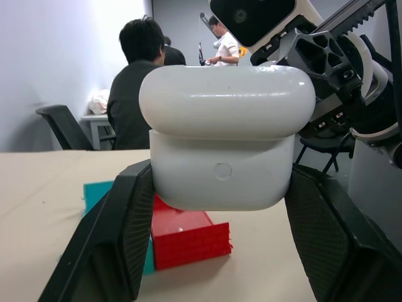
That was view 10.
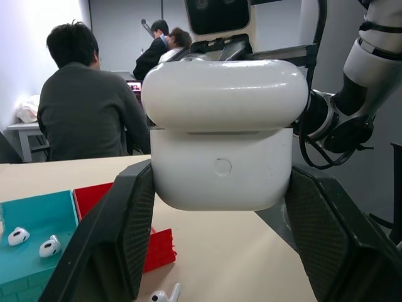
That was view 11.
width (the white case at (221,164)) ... 5 centimeters
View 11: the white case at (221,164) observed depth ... 8 centimeters
